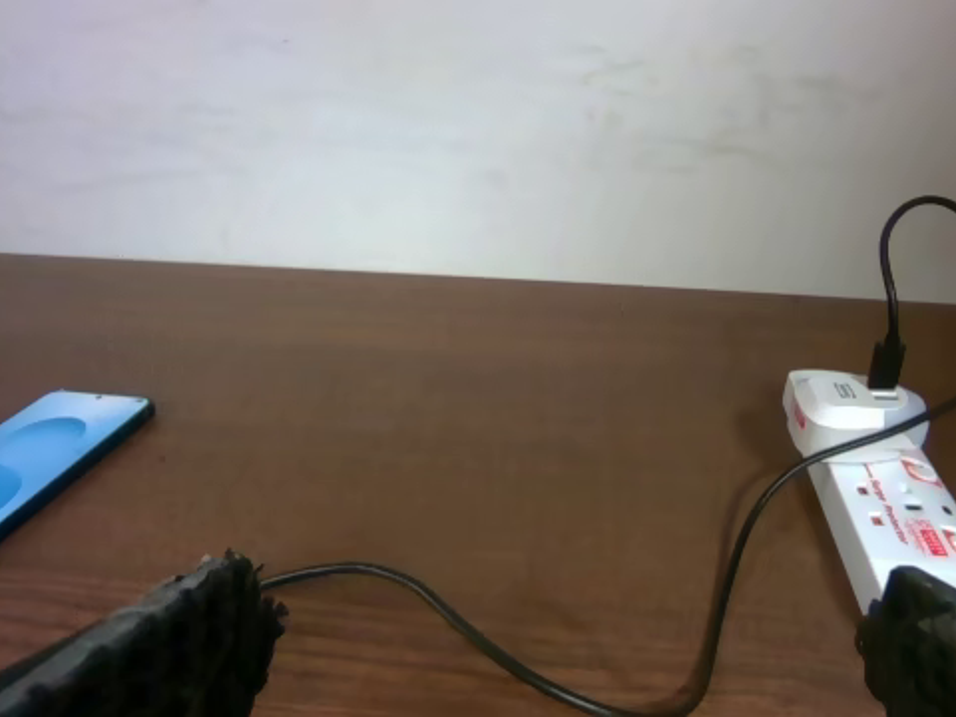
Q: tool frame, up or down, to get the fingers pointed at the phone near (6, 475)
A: Down
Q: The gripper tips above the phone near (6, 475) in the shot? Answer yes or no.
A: No
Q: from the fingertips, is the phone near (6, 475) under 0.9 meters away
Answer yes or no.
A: Yes
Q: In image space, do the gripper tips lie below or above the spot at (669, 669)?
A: Above
